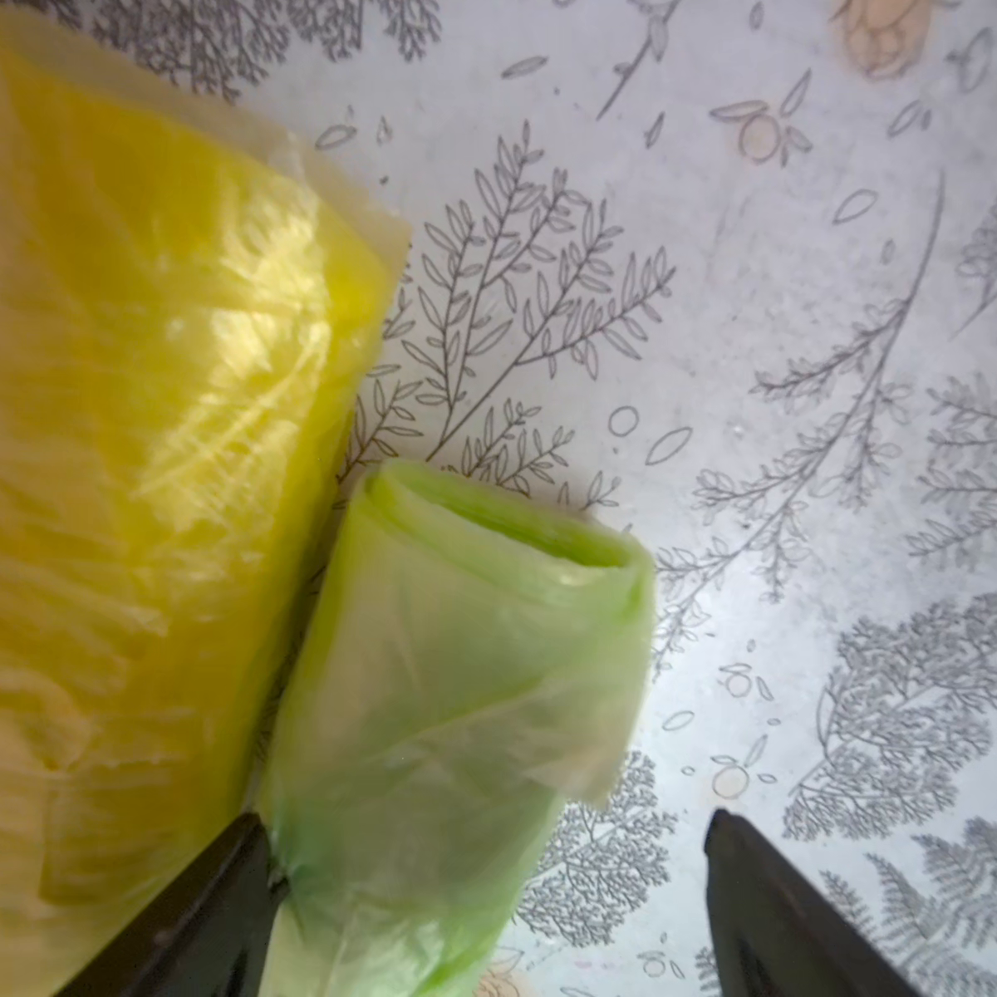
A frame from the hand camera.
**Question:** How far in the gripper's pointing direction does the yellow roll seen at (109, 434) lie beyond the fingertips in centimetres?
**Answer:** approximately 0.8 cm

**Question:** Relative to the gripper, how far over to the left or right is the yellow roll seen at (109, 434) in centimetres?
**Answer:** left 5.2 cm

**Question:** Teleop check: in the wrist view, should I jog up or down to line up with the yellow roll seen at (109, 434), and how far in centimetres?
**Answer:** up 6.4 cm

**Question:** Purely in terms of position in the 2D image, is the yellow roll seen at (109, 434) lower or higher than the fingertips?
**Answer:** higher

